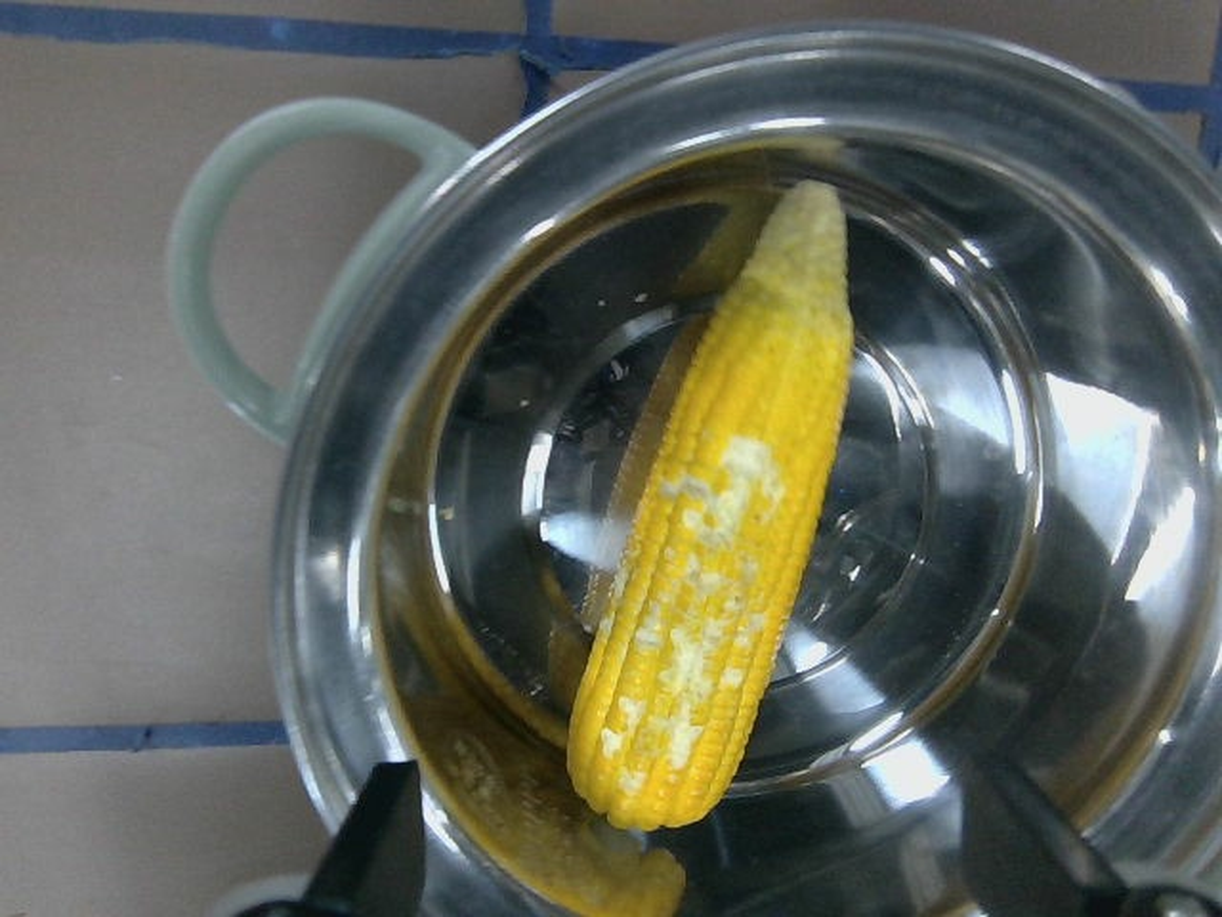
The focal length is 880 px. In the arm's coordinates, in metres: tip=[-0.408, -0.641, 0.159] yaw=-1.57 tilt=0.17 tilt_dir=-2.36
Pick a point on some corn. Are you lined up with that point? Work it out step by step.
Corn: at (690, 631)
Spot straight below the gripper: (629, 617)
Offset right in the image ~ 0.016 m
Offset up in the image ~ -0.002 m
Image right, in the arm's axes = (cos(yaw), sin(yaw)) = (cos(-1.57), sin(-1.57)) = (0.001, -1.000)
Image up, in the arm's axes = (-sin(yaw), cos(yaw)) = (1.000, 0.001)
Move = offset right * image right + offset up * image up = 0.016 * (0.001, -1.000) + (-0.002) * (1.000, 0.001) = (-0.002, -0.016) m
New position = tip + move = (-0.408, -0.641) + (-0.002, -0.016) = (-0.410, -0.657) m
Length of the move = sqrt((-0.002)**2 + (-0.016)**2) = 0.016 m
Lined up (within 0.02 m)? 0.016 < 0.02, so yes
